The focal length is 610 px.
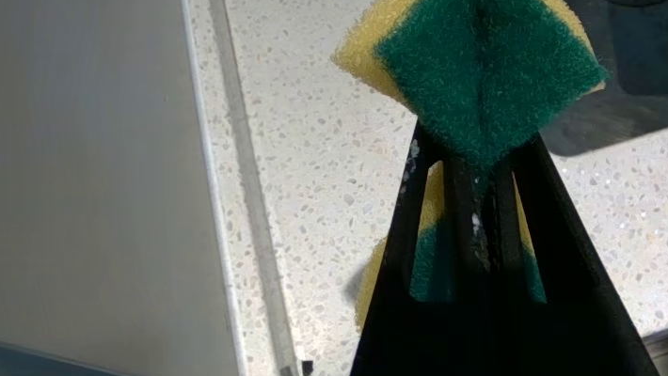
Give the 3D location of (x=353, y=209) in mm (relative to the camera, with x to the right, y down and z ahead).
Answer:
(11, 11, 331)

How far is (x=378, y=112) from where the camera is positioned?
350mm

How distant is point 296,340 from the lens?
0.31m

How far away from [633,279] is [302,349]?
0.17 meters

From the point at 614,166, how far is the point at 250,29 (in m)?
0.24

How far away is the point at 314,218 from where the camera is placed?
0.33 meters

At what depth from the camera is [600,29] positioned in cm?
61.0

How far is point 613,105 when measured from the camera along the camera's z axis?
565 millimetres

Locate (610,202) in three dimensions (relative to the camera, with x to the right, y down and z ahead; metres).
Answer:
(0.146, 0.008, 0.308)

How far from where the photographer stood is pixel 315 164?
0.34 m

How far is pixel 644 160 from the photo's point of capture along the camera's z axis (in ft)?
1.03

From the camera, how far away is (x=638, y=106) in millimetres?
562

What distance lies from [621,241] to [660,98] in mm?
338

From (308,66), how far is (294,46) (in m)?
0.02

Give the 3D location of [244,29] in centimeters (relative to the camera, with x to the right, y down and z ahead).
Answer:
(-5.6, -10.2, 39.4)

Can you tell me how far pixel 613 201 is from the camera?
0.31m
